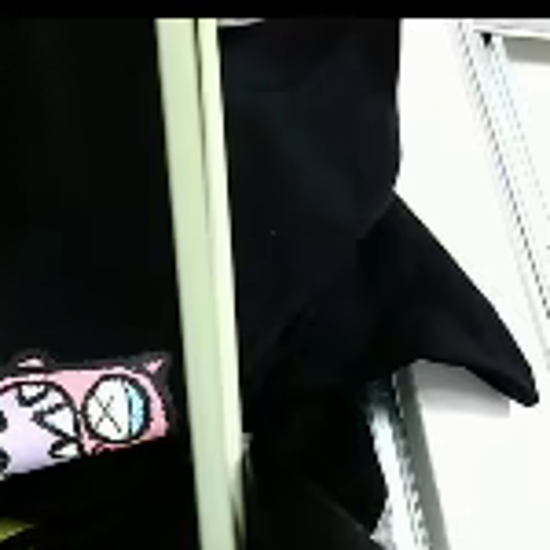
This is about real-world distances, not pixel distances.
What's the as-the-crow-flies distance from pixel [445, 375] to pixel [416, 368]?
approx 14 mm

Please estimate how far pixel [427, 78] lies from pixel [320, 313].
The distance is about 187 mm.

Is the separation between pixel [42, 306] and the camera under 100 mm? Return a boolean.
false

How far off is pixel [320, 313] from whoever took this picture?
Around 373 mm.

Of the two, pixel [390, 504] and pixel [427, 78], which is closest to the camera?
Closer: pixel [390, 504]

need distance pixel [471, 540] to pixel [42, 306]
Just about 227 mm.

Camera-to-pixel [416, 368] range?
About 408 mm.

